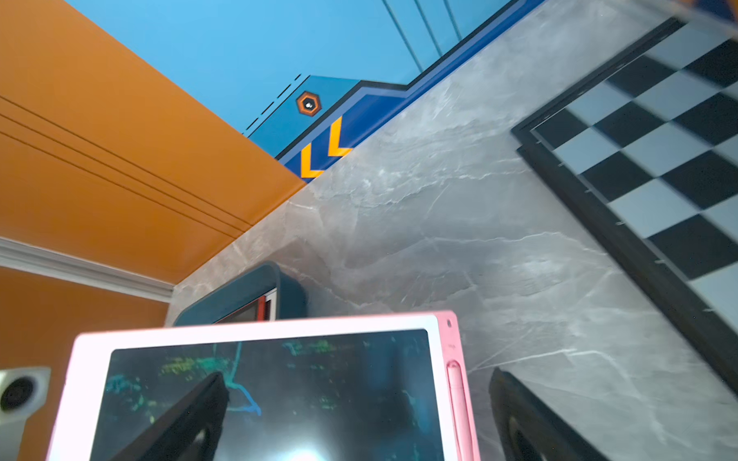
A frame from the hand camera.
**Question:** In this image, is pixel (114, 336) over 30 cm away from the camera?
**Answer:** Nope

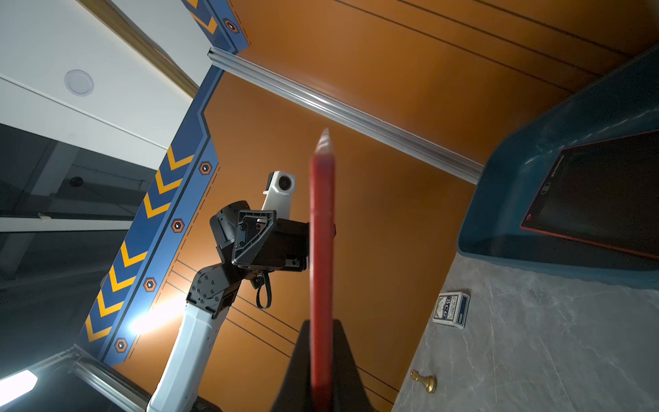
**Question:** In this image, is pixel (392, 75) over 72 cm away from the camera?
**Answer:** Nope

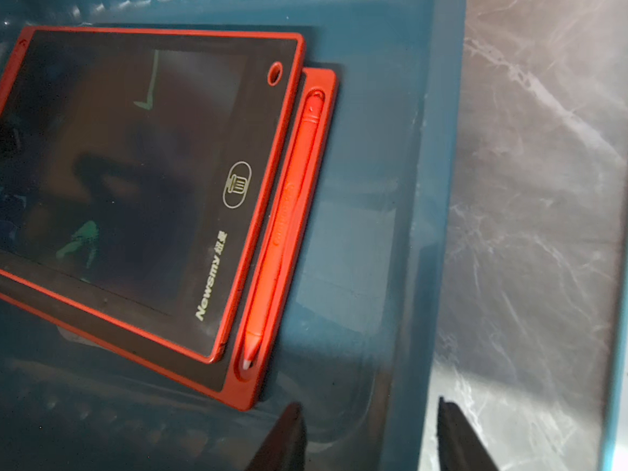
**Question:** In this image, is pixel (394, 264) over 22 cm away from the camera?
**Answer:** Nope

